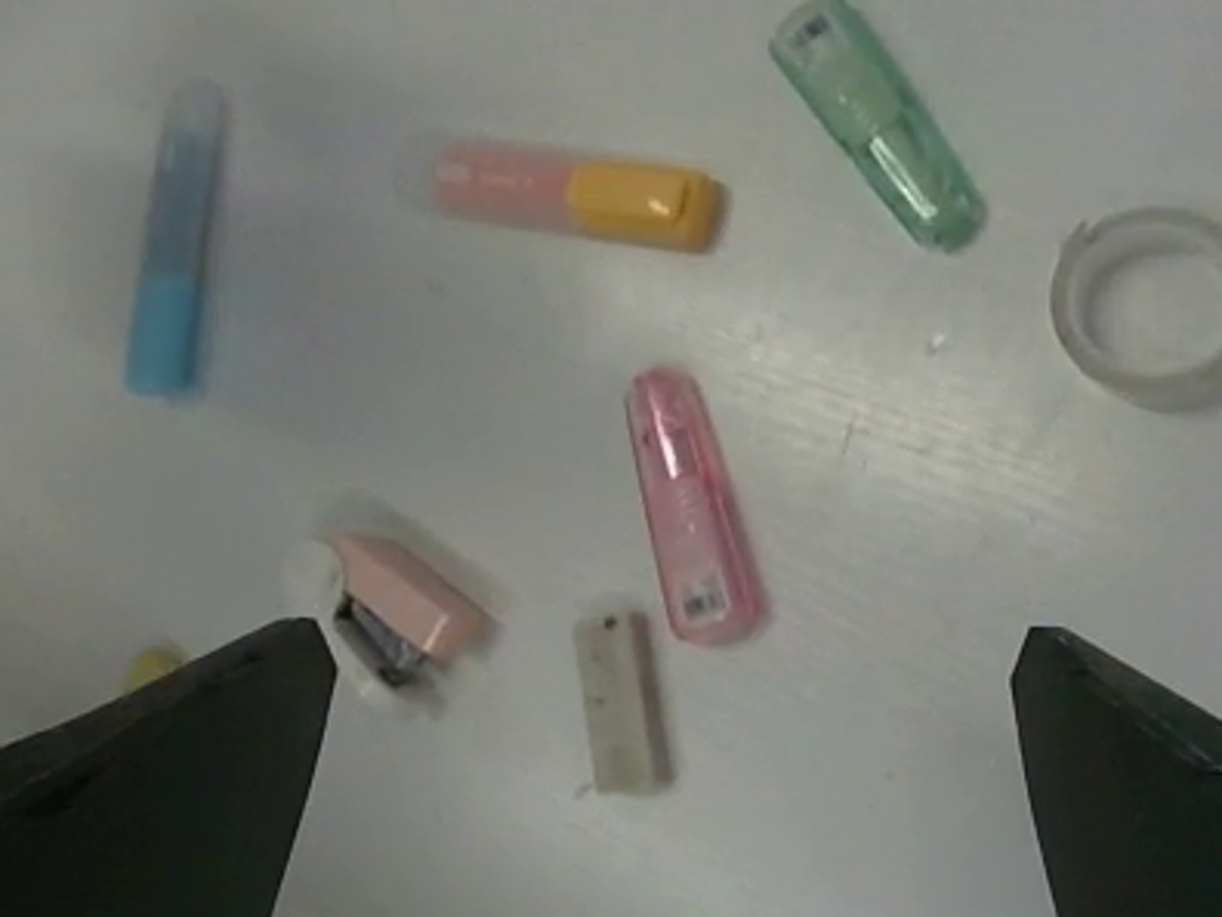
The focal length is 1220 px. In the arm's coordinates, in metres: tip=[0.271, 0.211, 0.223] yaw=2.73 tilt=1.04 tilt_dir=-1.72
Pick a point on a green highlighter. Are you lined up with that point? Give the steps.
Green highlighter: pixel (825, 44)
Spot straight below the gripper: (999, 643)
Offset right in the image ≈ -0.042 m
Offset up in the image ≈ 0.174 m
Image right, in the arm's axes = (cos(yaw), sin(yaw)) = (cos(2.73), sin(2.73)) = (-0.916, 0.400)
Image up, in the arm's axes = (-sin(yaw), cos(yaw)) = (-0.400, -0.916)
Move = offset right * image right + offset up * image up = -0.042 * (-0.916, 0.400) + 0.174 * (-0.400, -0.916) = (-0.031, -0.176) m
New position = tip + move = (0.271, 0.211) + (-0.031, -0.176) = (0.240, 0.035) m
Length of the move = sqrt((-0.031)^2 + (-0.176)^2) = 0.179 m
Lined up (within 0.02 m)? 0.179 >= 0.02, so no
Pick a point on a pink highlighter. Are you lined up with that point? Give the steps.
Pink highlighter: pixel (708, 578)
Spot straight below the gripper: (999, 643)
Offset right in the image ≈ -0.083 m
Offset up in the image ≈ 0.020 m
Image right, in the arm's axes = (cos(yaw), sin(yaw)) = (cos(2.73), sin(2.73)) = (-0.916, 0.400)
Image up, in the arm's axes = (-sin(yaw), cos(yaw)) = (-0.400, -0.916)
Move = offset right * image right + offset up * image up = -0.083 * (-0.916, 0.400) + 0.020 * (-0.400, -0.916) = (0.068, -0.052) m
New position = tip + move = (0.271, 0.211) + (0.068, -0.052) = (0.339, 0.159) m
Length of the move = sqrt(0.068^2 + (-0.052)^2) = 0.086 m
Lined up (within 0.02 m)? 0.086 >= 0.02, so no
